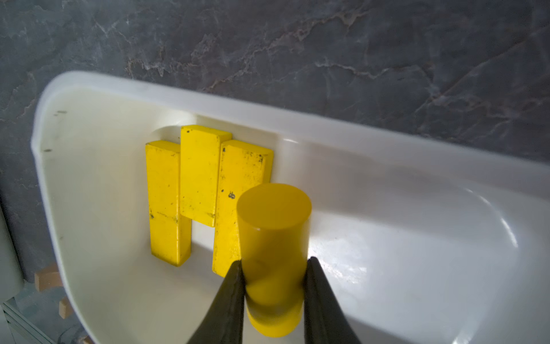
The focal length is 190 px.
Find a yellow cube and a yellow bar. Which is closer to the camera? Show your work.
Yellow cube: pixel (201, 139), depth ≈ 11.8 cm
Yellow bar: pixel (169, 225), depth ≈ 14.5 cm
Depths: 11.8 < 14.5
Closer: yellow cube
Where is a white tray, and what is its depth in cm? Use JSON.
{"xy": [430, 241], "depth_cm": 10.1}
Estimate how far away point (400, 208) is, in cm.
10.3
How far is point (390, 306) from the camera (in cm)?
11.6
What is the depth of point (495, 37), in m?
0.079
